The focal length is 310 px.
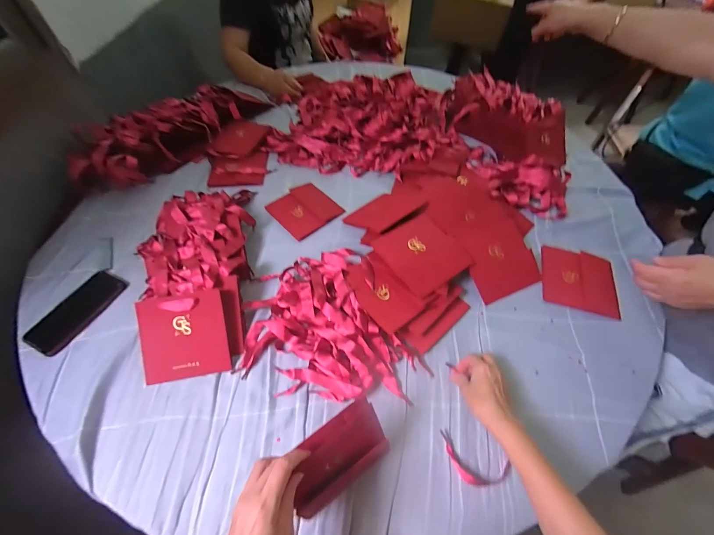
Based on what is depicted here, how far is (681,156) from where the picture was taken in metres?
1.104

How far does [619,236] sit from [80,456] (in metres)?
1.063

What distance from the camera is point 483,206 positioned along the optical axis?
2.151ft

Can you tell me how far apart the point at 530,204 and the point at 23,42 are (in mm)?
1169

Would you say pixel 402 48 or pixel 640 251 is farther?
pixel 402 48

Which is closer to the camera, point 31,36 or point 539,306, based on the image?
point 539,306

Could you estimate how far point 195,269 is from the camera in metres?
0.562

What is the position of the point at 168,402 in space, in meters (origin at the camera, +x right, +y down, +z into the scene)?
(-0.303, 0.217, 0.498)

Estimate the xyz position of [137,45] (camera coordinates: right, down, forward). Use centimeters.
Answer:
(-64.5, -65.0, 91.2)

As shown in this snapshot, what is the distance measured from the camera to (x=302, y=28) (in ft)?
3.942

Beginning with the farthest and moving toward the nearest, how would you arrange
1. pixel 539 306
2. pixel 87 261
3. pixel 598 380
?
pixel 87 261, pixel 539 306, pixel 598 380

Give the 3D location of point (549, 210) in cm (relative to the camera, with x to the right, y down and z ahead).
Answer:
(44.8, -13.2, 72.2)

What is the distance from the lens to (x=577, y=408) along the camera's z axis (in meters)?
0.490

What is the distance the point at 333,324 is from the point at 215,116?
71.2 centimetres

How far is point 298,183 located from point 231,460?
59.2cm

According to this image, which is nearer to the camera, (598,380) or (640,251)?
(598,380)

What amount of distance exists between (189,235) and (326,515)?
1.709 feet

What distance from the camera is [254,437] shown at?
0.472 m

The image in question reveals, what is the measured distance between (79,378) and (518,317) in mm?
771

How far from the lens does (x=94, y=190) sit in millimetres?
735

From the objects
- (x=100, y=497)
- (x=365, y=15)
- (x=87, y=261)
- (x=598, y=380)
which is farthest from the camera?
(x=365, y=15)

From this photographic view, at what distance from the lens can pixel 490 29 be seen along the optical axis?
6.259ft

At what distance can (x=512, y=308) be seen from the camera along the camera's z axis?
0.588 metres
